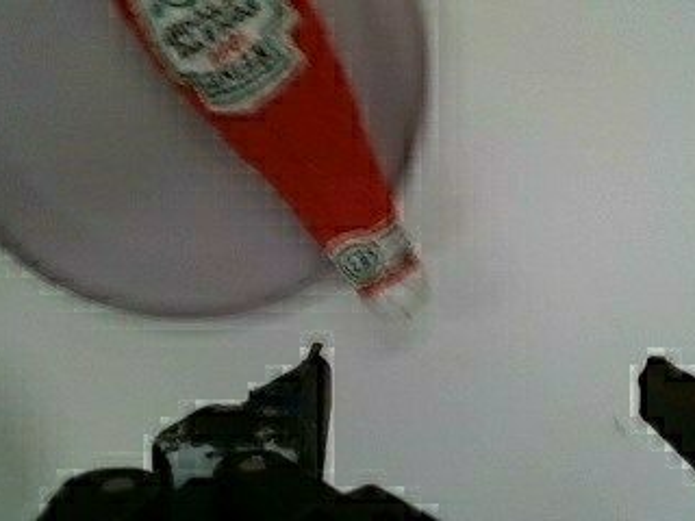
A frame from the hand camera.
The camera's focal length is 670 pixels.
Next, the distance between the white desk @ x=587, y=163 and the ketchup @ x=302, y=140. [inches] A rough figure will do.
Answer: 5
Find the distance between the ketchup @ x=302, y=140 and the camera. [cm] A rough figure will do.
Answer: 27
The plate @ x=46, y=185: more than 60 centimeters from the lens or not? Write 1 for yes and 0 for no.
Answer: 0
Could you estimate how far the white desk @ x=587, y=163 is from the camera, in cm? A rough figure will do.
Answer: 32
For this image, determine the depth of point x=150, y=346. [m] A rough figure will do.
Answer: 0.31
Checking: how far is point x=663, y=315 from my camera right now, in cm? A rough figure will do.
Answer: 30
